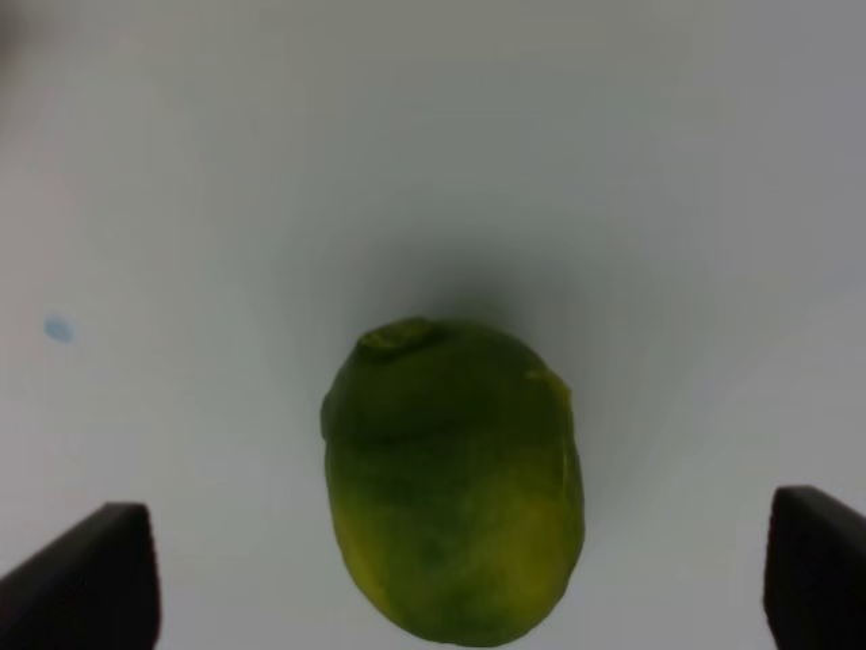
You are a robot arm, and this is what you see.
1. camera to the green fruit distance pls
0.174 m.
